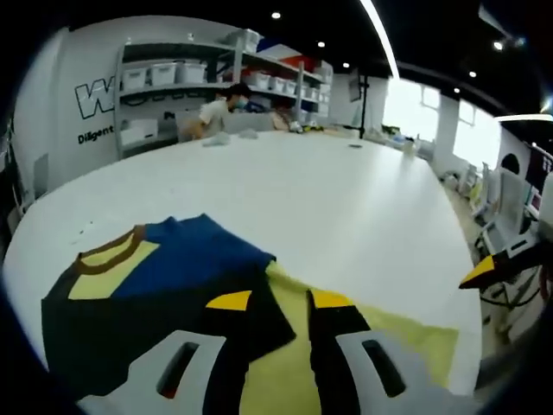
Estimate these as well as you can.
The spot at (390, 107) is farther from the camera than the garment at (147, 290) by 3856 millimetres.
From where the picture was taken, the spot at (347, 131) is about 1550 millimetres away.
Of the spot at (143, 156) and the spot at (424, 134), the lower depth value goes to the spot at (143, 156).
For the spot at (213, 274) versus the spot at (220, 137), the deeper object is the spot at (220, 137).
